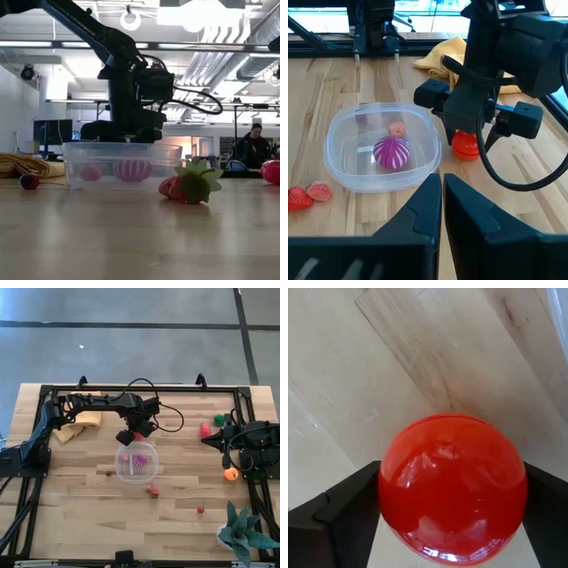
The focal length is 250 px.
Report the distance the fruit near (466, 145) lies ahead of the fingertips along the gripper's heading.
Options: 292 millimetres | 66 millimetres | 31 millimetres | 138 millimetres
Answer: 292 millimetres
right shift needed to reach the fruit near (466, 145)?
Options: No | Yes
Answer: Yes
